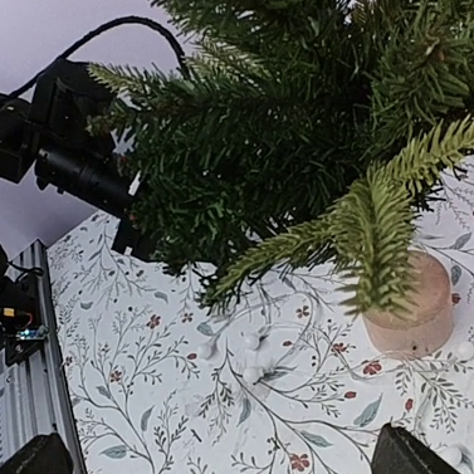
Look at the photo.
Reading the photo row by row from the top, which of the small white bulb at x=252, y=374 or the tree at x=325, y=102 would you reach first? -> The tree.
In top-left-origin pixel coordinates, is the y of the white ball at x=467, y=348 minus the y of the tree at x=325, y=102 positive or negative? -> Positive.
Turned upside down, would this picture show the white ball at x=467, y=348 on the gripper's left? -> Yes.
Taking the gripper as zero, is the white ball at x=467, y=348's sideways error toward the camera's left or right? -> Right.
To push the tree at x=325, y=102 toward the small white bulb at x=252, y=374, which side of the tree at x=325, y=102 does my hand go on, left or right, from the camera's view? -> Right.
